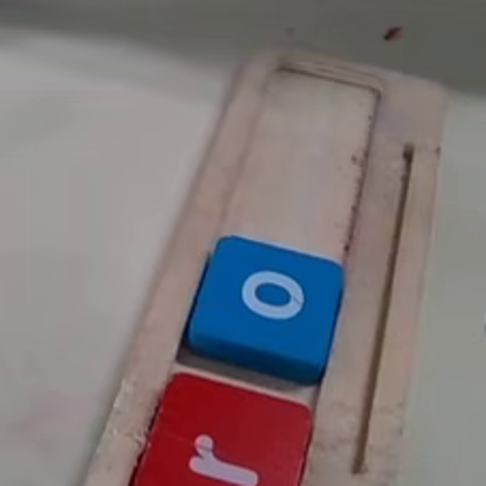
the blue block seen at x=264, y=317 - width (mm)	31
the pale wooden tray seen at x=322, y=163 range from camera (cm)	23.4
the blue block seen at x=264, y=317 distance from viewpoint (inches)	7.5
